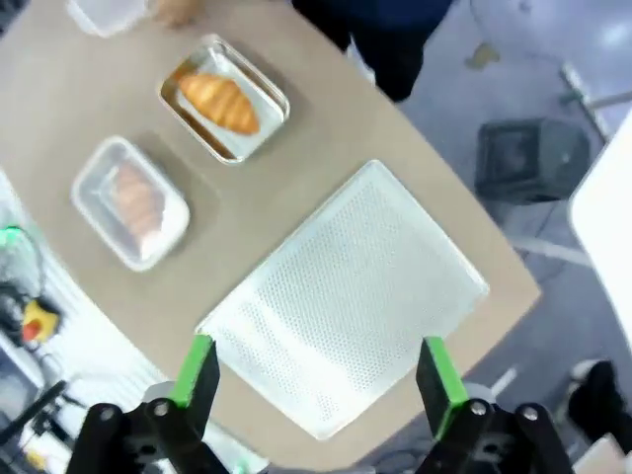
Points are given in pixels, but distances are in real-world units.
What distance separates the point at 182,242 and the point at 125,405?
50.1 cm

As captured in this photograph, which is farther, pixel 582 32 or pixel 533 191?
pixel 582 32

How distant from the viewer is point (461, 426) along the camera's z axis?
0.078m

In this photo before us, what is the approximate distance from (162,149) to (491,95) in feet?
4.760

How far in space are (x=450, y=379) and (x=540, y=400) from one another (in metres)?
2.072

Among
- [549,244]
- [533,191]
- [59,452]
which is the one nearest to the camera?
[59,452]

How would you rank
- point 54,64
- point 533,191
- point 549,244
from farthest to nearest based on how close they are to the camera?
point 533,191 → point 549,244 → point 54,64

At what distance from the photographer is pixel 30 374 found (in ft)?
2.116

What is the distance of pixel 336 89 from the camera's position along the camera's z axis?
0.520m

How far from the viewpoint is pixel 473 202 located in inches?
21.78

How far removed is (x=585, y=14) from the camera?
1.327 meters

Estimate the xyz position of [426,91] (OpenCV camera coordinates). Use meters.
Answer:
(0.468, -0.652, 1.388)

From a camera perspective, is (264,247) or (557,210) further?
(557,210)

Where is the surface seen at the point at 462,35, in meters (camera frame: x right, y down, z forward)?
(0.669, -0.957, 1.351)

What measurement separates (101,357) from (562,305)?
1.931 m

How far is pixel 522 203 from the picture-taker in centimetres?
141.3

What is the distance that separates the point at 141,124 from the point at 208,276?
0.275m

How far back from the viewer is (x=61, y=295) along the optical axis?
2.246 feet

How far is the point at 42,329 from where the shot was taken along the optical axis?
63.2 cm

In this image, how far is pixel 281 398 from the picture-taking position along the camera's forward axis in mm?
583

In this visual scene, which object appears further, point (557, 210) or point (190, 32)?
point (557, 210)

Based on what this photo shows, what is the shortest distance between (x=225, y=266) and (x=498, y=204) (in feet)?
4.302

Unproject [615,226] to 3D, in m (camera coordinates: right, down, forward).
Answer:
(0.640, -0.037, 0.573)
